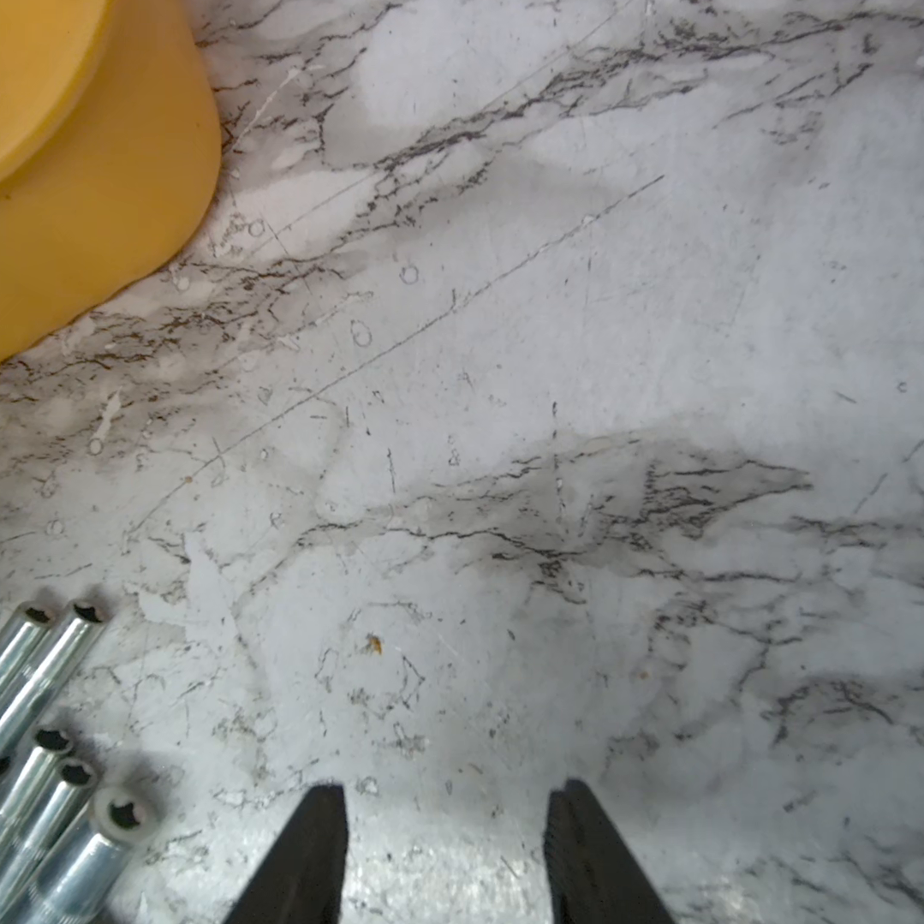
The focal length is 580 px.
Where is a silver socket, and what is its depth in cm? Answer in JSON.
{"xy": [81, 867], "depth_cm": 15.1}
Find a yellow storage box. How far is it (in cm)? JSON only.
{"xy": [18, 126], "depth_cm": 12.2}
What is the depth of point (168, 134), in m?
0.15
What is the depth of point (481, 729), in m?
0.15
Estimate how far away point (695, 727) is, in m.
0.14
